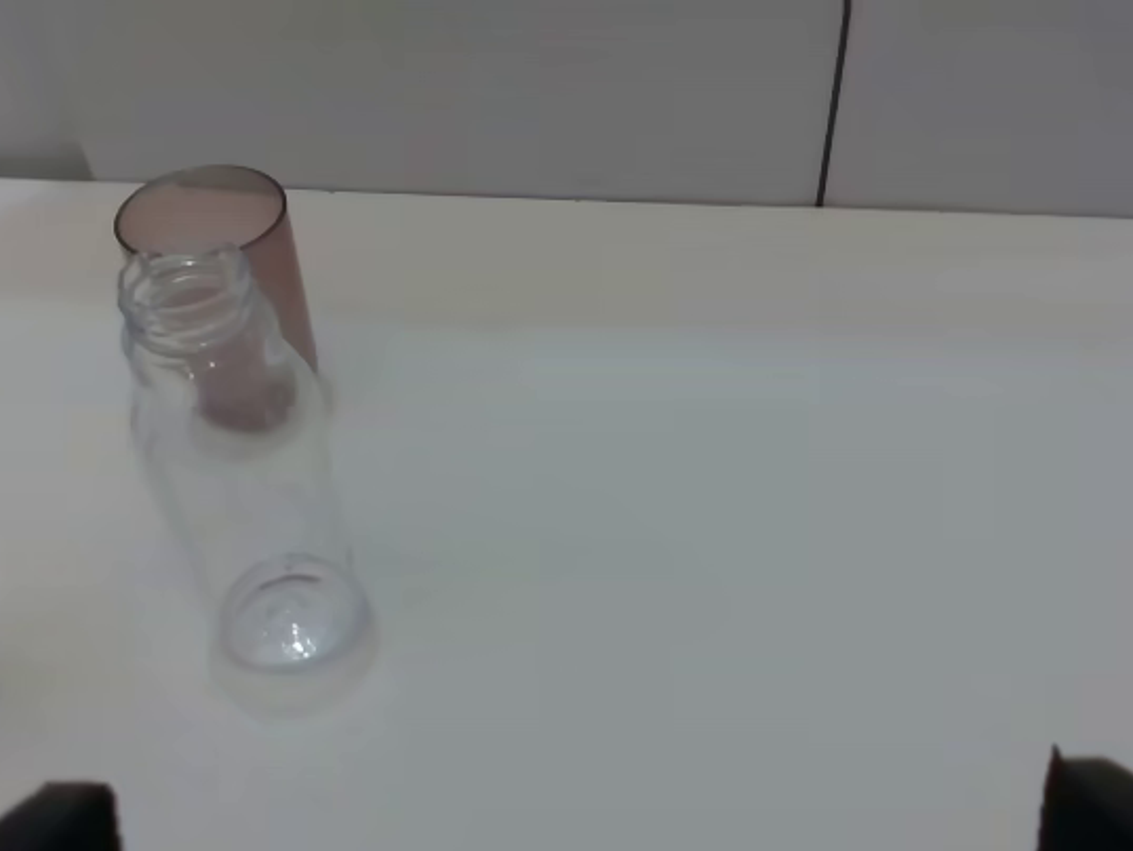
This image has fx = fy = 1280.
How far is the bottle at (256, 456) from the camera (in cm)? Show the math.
Actual span ≈ 5.6 cm
Endpoints: (147, 481), (322, 442)
Apparent span = √((322 - 147)² + (481 - 442)²) = 179 px
Distance = focal length × actual span / apparent span = 1280 × 5.6 / 179 = 40.0 cm
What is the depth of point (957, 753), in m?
0.43
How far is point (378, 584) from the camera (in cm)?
49.1
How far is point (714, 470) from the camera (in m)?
0.53
